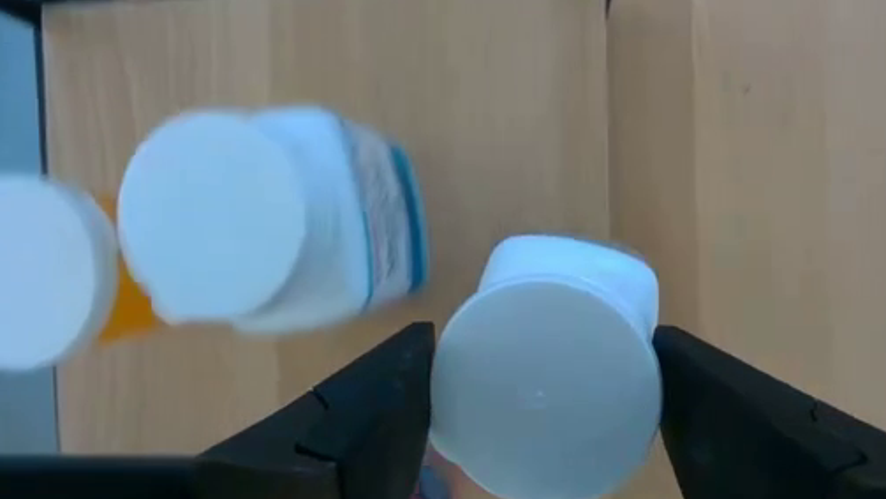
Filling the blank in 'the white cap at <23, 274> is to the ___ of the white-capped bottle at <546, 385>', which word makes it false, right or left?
right

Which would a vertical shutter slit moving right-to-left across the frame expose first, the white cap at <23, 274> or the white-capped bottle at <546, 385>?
the white-capped bottle

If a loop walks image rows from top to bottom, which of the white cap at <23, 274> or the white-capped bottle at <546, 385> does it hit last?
the white-capped bottle

